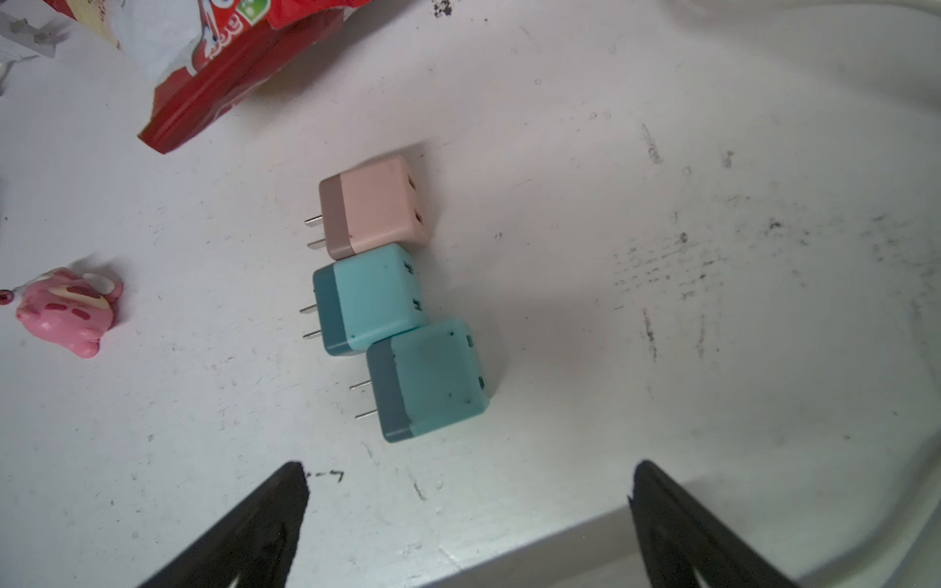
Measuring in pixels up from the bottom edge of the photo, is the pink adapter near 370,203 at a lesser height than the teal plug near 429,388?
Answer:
No
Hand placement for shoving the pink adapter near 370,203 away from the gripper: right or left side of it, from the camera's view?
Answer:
Right
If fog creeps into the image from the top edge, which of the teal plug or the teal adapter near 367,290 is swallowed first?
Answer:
The teal adapter
